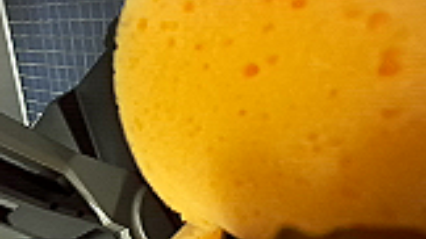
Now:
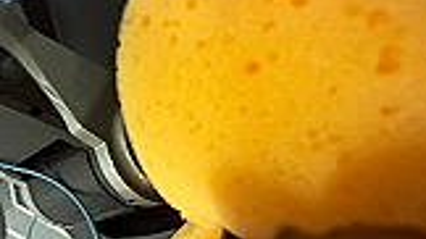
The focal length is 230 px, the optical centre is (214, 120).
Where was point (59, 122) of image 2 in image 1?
[95, 218]
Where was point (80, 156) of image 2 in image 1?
[110, 237]
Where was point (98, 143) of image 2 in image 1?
[123, 230]
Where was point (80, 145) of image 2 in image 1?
[110, 231]
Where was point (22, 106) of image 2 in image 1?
[72, 212]
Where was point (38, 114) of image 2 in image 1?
[81, 215]
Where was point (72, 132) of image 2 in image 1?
[104, 224]
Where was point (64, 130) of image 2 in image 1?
[99, 223]
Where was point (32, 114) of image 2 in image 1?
[78, 216]
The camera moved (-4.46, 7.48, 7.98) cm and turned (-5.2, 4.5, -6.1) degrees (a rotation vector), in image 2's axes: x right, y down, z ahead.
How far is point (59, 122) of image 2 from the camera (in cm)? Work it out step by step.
Match in image 1: (95, 218)
Lens distortion: small
Without the rotation = (95, 218) rotated by (5.2, -4.5, 6.1) degrees = (66, 184)
Disparity in y = 184 - 122 = 62 px
Pixels from centre = 184 - 120 = 64 px
Depth = (focal length * move down - pixels from centre * move ahead) / disparity = (230 * 7.48 - 64 * 7.98) / 62 = (1720.4 - 510.72) / 62 = 1209.68 / 62 = 19.5 cm
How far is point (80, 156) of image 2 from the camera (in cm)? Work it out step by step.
Match in image 1: (110, 237)
Lens distortion: small
Without the rotation = (110, 237) rotated by (5.2, -4.5, 6.1) degrees = (81, 204)
Disparity in y = 204 - 156 = 48 px
Pixels from centre = 204 - 120 = 84 px
Depth = (focal length * move down - pixels from centre * move ahead) / disparity = (230 * 7.48 - 84 * 7.98) / 48 = (1720.4 - 670.32) / 48 = 1050.08 / 48 = 21.9 cm
